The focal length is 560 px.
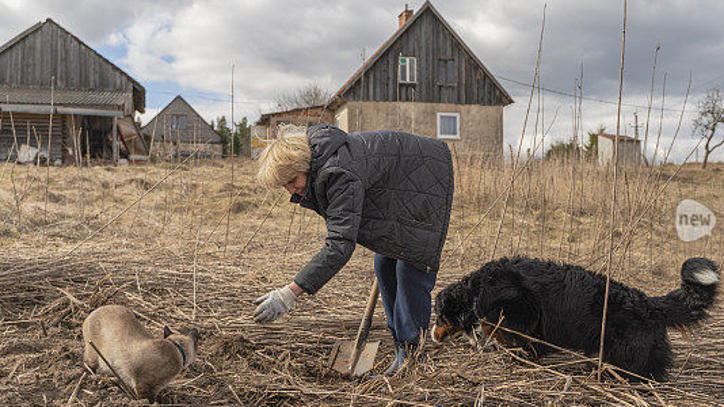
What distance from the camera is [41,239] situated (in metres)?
5.96

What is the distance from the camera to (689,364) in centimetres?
285

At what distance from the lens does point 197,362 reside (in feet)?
9.55

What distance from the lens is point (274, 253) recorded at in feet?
18.7

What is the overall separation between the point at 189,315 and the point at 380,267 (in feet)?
4.38

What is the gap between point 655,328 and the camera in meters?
2.35

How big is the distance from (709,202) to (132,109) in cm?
2094

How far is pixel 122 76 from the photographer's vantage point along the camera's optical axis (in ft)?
80.1

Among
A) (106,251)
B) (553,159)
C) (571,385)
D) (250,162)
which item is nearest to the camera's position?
(571,385)

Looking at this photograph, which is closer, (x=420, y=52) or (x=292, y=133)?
(x=292, y=133)

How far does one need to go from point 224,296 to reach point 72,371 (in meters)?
1.33

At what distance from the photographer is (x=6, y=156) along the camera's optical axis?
19.7 metres

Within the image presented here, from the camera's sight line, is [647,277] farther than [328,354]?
Yes

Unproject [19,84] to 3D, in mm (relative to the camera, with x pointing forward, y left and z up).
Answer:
(23882, 13140, 4581)

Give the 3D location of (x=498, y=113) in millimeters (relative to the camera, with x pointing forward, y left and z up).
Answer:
(21858, -5436, 3579)

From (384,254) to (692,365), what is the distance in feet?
5.92

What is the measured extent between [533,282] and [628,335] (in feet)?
1.55

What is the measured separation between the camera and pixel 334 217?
2.37 metres

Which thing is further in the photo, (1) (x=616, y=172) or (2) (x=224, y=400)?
(2) (x=224, y=400)

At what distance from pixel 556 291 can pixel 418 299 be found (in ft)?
2.25

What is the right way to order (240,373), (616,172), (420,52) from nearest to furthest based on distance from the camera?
(616,172) < (240,373) < (420,52)

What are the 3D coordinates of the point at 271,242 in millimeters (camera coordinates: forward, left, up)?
(6450, 983, -437)

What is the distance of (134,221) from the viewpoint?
7480 millimetres
